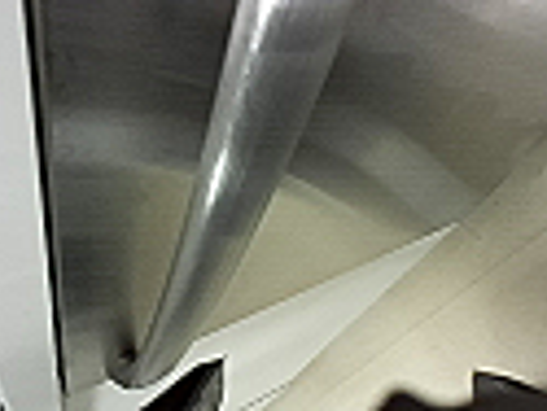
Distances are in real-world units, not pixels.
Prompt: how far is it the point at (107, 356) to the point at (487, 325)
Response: 82.0 cm

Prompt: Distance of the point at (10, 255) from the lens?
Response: 18.6 cm

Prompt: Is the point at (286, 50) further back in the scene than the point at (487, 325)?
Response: no

